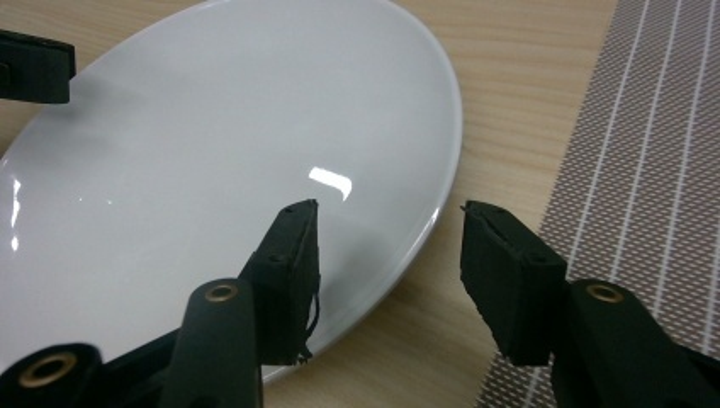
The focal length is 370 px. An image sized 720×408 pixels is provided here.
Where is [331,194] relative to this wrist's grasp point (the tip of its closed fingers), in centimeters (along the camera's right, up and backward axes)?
(-1.9, 1.0, -3.2)

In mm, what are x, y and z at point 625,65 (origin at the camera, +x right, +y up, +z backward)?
(118, 61, -162)

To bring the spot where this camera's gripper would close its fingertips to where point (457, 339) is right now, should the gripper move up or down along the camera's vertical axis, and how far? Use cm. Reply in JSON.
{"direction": "down", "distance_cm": 3.8}

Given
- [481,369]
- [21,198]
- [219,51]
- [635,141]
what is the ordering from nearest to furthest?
[481,369] < [635,141] < [21,198] < [219,51]

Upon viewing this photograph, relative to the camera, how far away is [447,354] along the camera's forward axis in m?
0.118

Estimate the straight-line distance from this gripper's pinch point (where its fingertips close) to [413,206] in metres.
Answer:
0.010

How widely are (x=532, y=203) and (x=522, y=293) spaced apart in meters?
0.078

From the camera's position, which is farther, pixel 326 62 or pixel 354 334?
pixel 326 62

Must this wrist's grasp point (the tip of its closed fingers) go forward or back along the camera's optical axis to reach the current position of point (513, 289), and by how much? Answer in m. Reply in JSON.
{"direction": "back", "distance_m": 0.039}

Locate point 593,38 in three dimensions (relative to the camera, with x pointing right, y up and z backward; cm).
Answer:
(11.2, 7.9, -17.5)

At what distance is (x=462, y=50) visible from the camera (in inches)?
7.42

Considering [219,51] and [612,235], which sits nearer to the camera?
[612,235]

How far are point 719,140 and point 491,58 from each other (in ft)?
0.311

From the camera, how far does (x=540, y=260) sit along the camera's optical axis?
7.1 centimetres

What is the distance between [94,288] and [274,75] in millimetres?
128

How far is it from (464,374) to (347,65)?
0.457 ft

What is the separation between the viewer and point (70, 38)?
279 mm

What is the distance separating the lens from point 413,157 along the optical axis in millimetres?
129

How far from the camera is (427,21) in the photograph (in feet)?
0.675

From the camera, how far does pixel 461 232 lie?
0.139 m

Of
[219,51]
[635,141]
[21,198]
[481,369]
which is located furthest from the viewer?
[219,51]

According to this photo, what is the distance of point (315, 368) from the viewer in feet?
0.409

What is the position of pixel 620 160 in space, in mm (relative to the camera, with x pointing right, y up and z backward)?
(100, 16, -140)

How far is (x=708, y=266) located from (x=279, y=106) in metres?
0.178

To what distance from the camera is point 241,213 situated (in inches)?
6.33

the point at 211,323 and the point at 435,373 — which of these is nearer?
the point at 211,323

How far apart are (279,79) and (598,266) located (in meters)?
0.162
